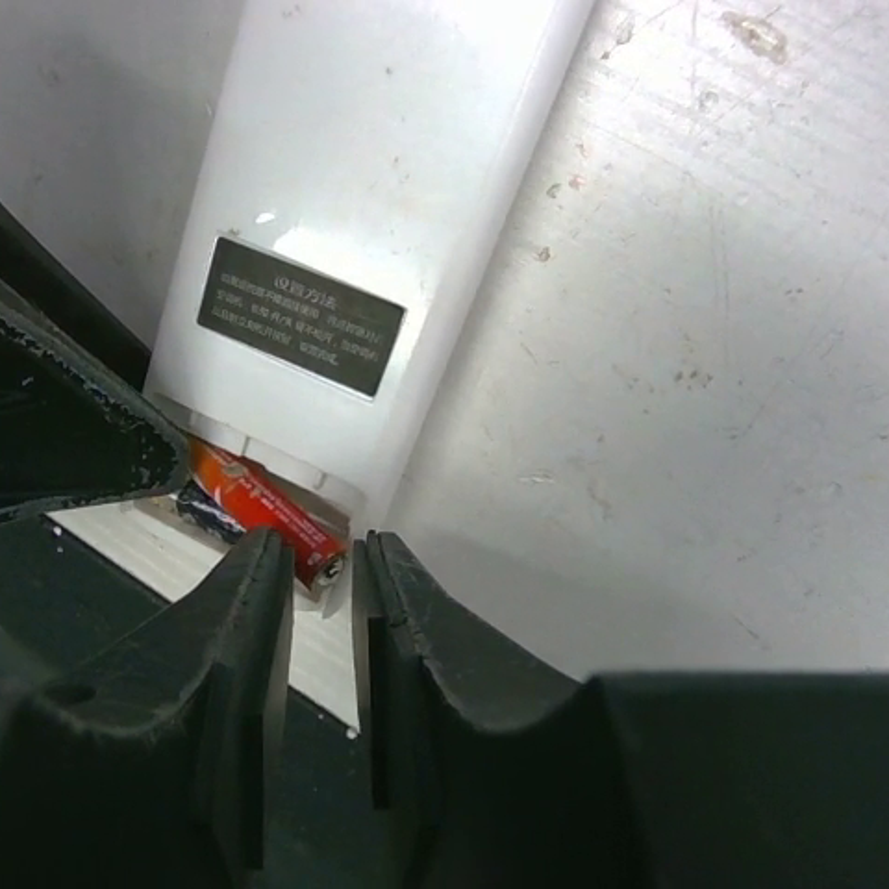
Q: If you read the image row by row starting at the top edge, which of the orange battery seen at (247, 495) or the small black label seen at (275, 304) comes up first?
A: the small black label
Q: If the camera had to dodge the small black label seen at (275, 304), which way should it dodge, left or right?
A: right
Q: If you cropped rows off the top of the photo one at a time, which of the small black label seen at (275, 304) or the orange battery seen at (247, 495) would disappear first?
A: the small black label
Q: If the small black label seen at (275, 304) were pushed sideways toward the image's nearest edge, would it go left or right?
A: left
